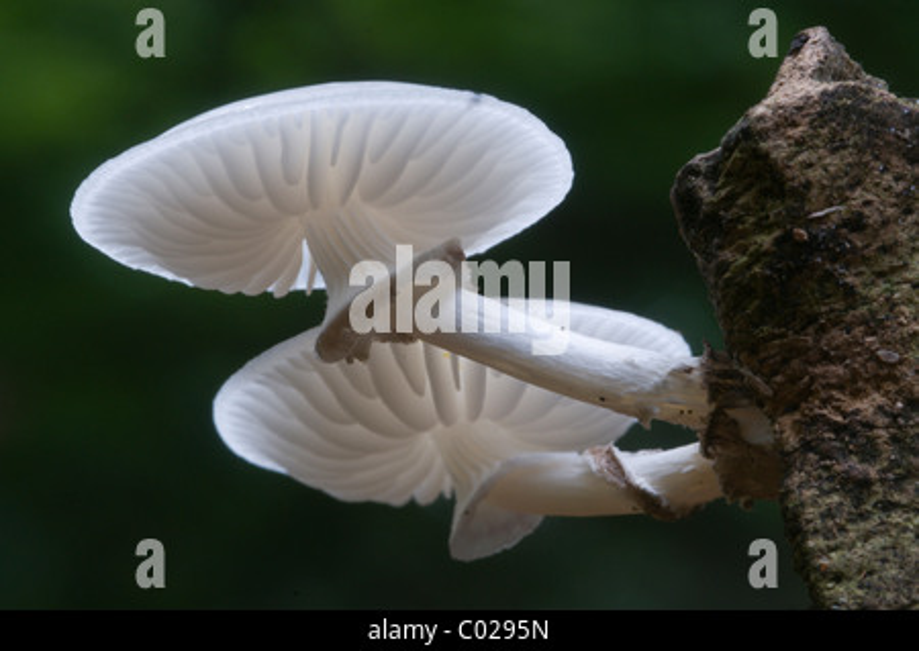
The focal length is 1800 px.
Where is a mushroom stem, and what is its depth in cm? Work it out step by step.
Pixel: (521, 343)
Edges: (337, 303), (705, 396)
Apparent span = sqrt((705 - 337)^2 + (396 - 303)^2) = 380 px
Actual span: about 3.8 cm
Depth = focal length * actual span / apparent span = 1800 * 3.8 / 380 = 18.0 cm
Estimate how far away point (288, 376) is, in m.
0.21
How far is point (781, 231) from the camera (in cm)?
16.2
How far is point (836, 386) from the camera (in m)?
0.16
